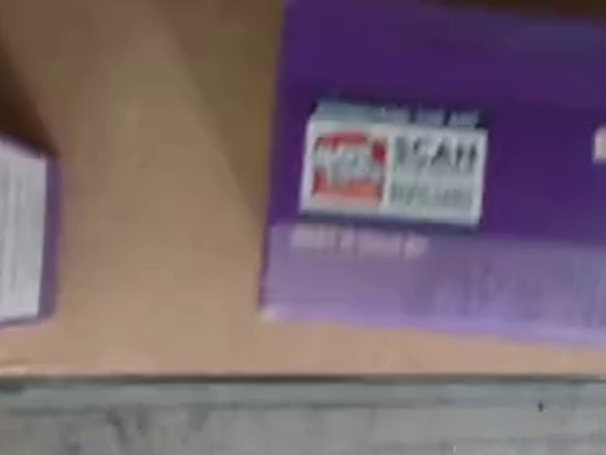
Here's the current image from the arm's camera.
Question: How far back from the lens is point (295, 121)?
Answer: 6.9 inches

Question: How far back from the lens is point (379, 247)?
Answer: 6.9 inches

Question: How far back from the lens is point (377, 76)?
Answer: 7.0 inches

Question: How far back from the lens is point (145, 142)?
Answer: 14.8 inches

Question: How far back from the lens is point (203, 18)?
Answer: 14.8 inches

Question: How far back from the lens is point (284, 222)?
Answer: 6.9 inches

